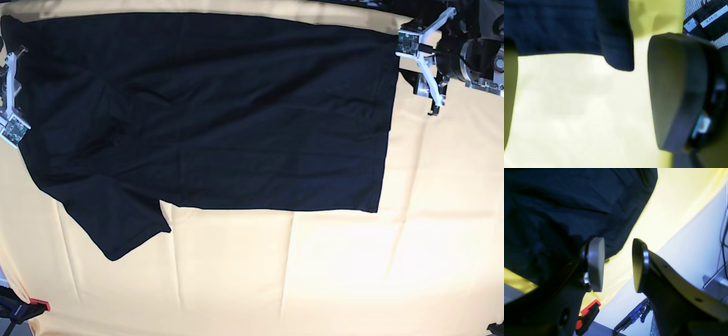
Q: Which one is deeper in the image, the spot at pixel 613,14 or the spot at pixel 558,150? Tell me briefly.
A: The spot at pixel 558,150 is deeper.
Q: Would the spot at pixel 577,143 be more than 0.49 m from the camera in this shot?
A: no
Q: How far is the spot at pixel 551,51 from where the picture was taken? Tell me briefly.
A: Maybe 0.184 m.
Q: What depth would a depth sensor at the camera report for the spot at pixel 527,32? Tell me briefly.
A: Somewhere near 0.172 m.
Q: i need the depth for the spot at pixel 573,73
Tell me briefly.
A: Approximately 0.203 m.
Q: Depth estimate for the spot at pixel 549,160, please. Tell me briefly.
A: About 0.234 m.
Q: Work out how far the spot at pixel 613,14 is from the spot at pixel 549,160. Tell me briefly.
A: It comes to 0.135 m.
